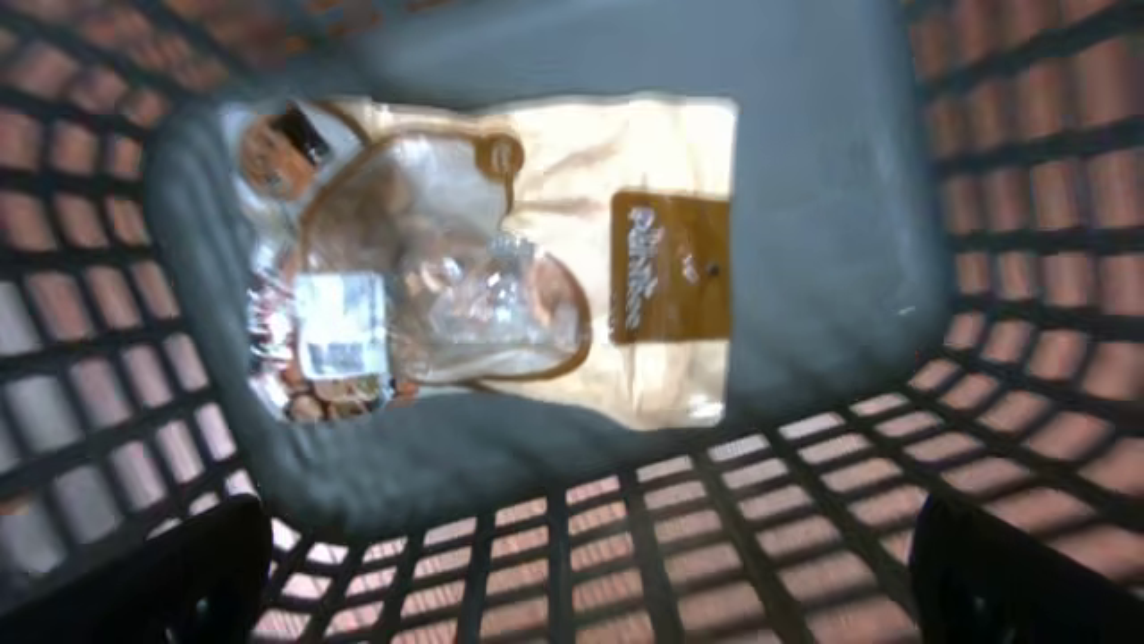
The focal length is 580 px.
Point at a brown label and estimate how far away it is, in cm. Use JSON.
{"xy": [669, 229], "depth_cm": 27.8}
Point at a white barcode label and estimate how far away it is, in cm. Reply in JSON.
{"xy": [340, 297], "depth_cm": 26.0}
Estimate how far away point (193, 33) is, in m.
0.22
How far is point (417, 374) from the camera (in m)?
0.29
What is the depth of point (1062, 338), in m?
0.23
